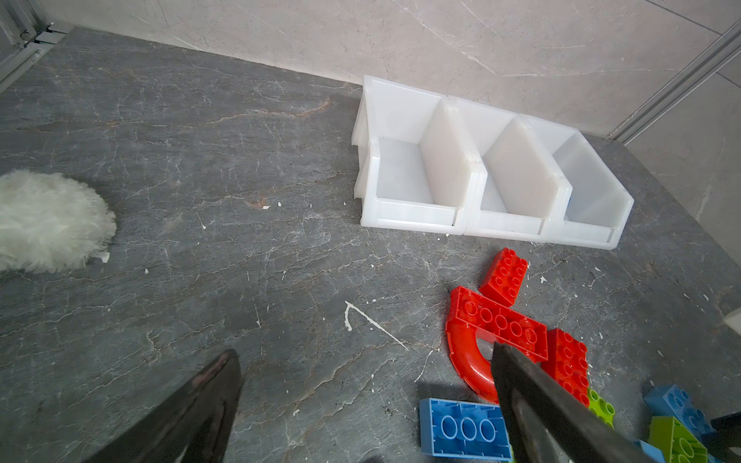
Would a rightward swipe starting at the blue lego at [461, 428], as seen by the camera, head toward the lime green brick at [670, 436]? yes
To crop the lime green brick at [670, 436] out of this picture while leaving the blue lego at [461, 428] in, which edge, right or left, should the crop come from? right
